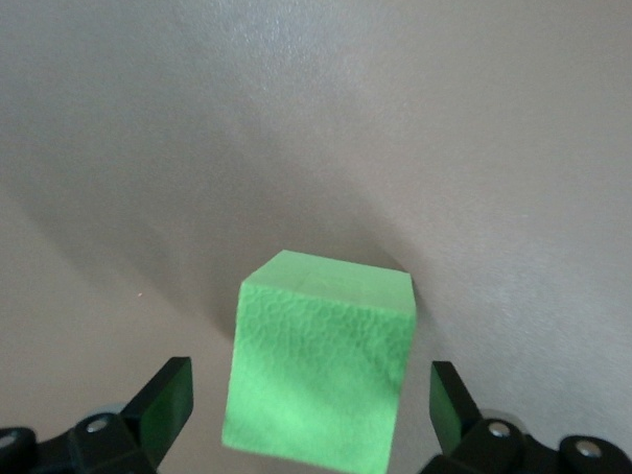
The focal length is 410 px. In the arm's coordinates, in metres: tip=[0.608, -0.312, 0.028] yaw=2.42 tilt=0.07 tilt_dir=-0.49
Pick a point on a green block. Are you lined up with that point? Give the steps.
Green block: at (326, 325)
Going straight down, the gripper lands at: (312, 380)
Gap right in the image ≈ 0.008 m
Gap up in the image ≈ 0.033 m
Image right, in the arm's axes = (cos(yaw), sin(yaw)) = (cos(2.42), sin(2.42)) = (-0.751, 0.661)
Image up, in the arm's axes = (-sin(yaw), cos(yaw)) = (-0.661, -0.751)
Move = gap right × image right + gap up × image up = 0.008 × (-0.751, 0.661) + 0.033 × (-0.661, -0.751) = (-0.028, -0.019) m
New position = tip + move = (0.608, -0.312) + (-0.028, -0.019) = (0.580, -0.331) m
Length of the move = √((-0.028)² + (-0.019)²) = 0.034 m
Lined up (within 0.02 m)? 0.034 ≥ 0.02, so no
